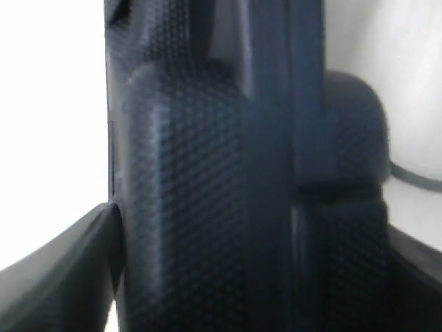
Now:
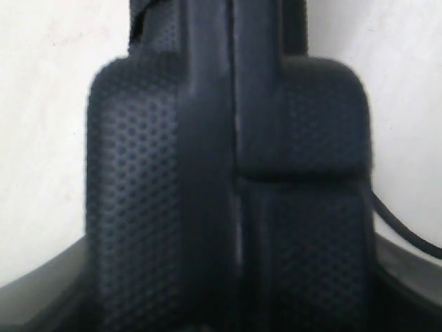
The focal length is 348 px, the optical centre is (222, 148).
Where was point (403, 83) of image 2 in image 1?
[428, 11]
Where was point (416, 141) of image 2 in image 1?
out of view
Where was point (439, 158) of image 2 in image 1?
out of view
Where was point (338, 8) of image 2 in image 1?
out of view
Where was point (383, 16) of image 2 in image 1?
out of view
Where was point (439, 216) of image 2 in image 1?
out of view
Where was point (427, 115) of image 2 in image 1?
out of view
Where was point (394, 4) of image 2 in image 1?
out of view
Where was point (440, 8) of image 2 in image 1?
out of view
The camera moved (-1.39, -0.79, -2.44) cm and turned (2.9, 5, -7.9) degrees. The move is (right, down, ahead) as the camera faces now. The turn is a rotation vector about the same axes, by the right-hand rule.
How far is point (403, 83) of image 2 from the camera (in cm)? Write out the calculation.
In image 1: (428, 11)
Lens distortion: small
Corrected for the turn = (428, 11) rotated by (-2.9, -5, 7.9) degrees = (400, 62)
Disparity in y = 62 − 83 = -21 px
Pixels from centre = 62 − 148 = -86 px
Depth = (focal length × move down − pixels from centre × move ahead) ÷ disparity = (348 × (-0.79) − (-86) × (-2.44)) ÷ (-21) = (-274.92 − 209.84) ÷ (-21) = -484.76 ÷ (-21) = 23.1 cm
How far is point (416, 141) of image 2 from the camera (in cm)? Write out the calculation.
In image 1: out of view, so can't triangulate
Depth by eye ≈ 23.2 cm
